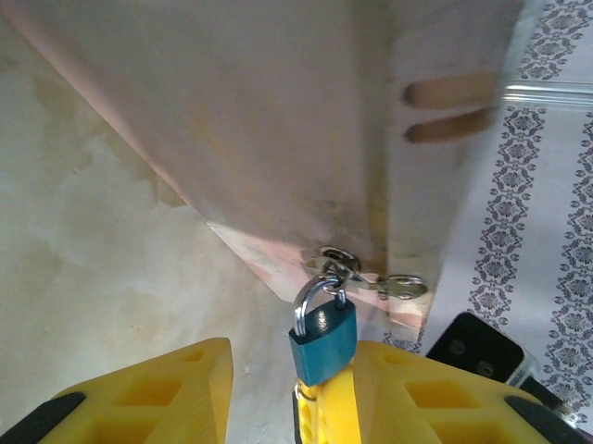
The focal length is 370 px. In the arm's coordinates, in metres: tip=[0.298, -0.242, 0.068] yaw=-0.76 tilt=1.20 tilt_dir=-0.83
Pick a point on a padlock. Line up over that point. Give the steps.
Padlock: pixel (322, 340)
Going straight down, the gripper lands at: (128, 303)
Offset right in the image ≈ 0.024 m
Offset up in the image ≈ -0.016 m
Image right, in the arm's axes = (cos(yaw), sin(yaw)) = (cos(-0.76), sin(-0.76)) = (0.725, -0.689)
Image up, in the arm's axes = (-sin(yaw), cos(yaw)) = (0.689, 0.725)
Move = offset right × image right + offset up × image up = 0.024 × (0.725, -0.689) + (-0.016) × (0.689, 0.725) = (0.006, -0.028) m
New position = tip + move = (0.298, -0.242) + (0.006, -0.028) = (0.304, -0.270) m
Length of the move = √(0.006² + (-0.028)²) = 0.029 m
Lined up before moving (within 0.02 m)? 0.029 ≥ 0.02, so no
